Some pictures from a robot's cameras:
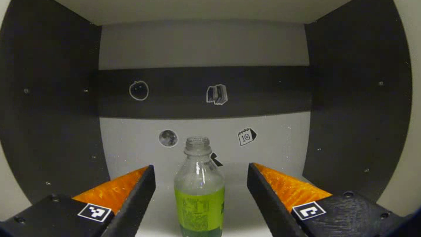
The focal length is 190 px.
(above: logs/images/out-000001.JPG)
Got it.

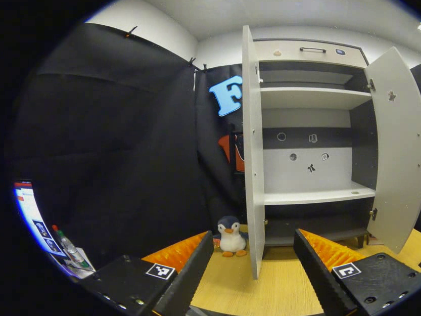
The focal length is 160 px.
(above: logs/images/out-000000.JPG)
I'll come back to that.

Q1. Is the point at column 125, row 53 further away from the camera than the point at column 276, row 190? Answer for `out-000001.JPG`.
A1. yes

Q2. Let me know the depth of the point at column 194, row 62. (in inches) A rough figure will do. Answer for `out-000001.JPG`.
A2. 14

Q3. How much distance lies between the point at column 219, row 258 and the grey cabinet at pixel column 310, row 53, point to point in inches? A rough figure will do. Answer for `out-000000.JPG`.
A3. 43

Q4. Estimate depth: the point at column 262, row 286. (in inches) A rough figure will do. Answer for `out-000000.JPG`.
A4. 15

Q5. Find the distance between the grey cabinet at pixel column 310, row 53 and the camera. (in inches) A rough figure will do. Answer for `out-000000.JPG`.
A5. 17

